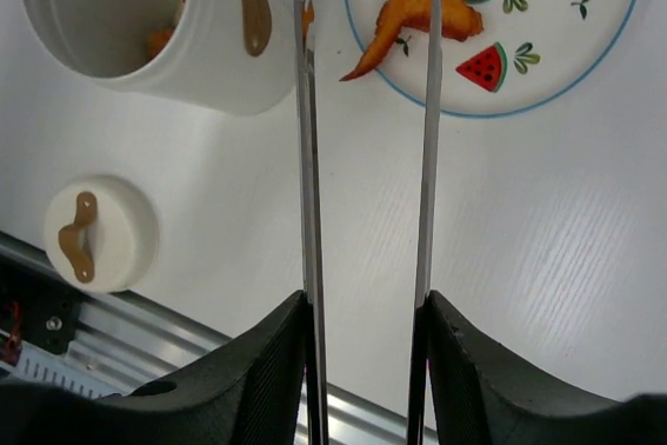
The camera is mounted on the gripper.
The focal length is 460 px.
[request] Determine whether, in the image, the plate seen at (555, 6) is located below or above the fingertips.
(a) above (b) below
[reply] a
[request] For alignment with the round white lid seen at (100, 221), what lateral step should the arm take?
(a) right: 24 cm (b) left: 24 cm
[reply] b
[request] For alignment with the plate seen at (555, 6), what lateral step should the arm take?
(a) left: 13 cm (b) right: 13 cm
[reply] b
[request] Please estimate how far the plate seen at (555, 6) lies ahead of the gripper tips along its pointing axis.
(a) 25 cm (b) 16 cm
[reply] a
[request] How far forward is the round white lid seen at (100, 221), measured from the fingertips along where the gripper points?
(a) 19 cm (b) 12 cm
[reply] a
